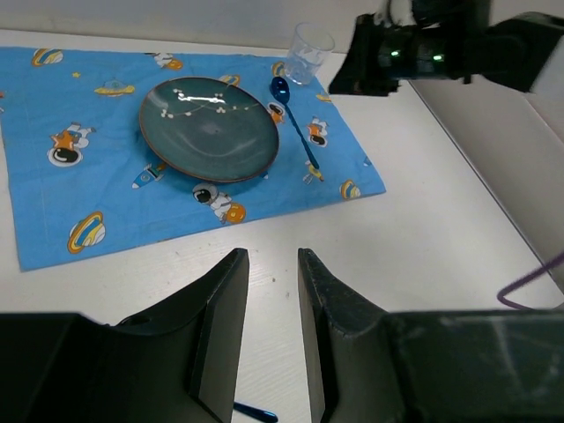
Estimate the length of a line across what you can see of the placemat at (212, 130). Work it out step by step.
Actual size ~ 54.6 cm
Opposite edges: (7, 160), (338, 113)
Apparent size = sqrt((338 - 7)**2 + (160 - 113)**2) = 334 px
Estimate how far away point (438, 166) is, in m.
0.738
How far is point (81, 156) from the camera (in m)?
0.452
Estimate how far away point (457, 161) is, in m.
0.776
